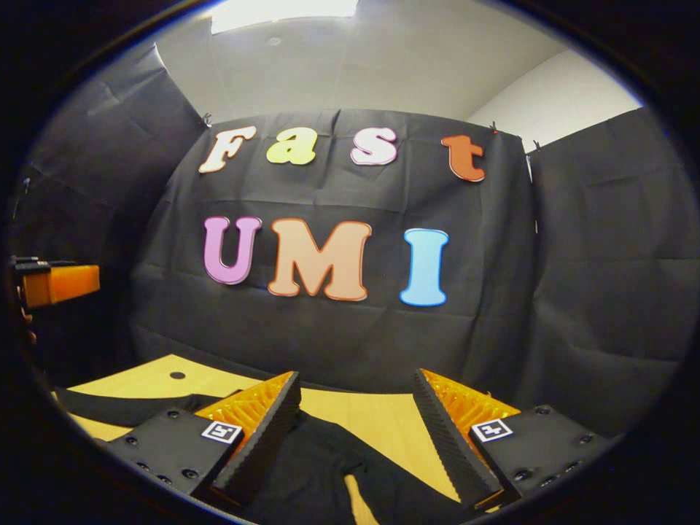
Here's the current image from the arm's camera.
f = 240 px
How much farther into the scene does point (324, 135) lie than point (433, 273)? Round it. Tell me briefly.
Point (324, 135) sits 17 cm further back.

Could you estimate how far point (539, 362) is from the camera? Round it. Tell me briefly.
It's 63 cm away.

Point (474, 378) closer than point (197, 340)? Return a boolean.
True

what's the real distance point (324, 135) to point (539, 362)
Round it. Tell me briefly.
It comes to 140 cm.

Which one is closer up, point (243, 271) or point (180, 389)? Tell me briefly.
Point (180, 389) sits closer.

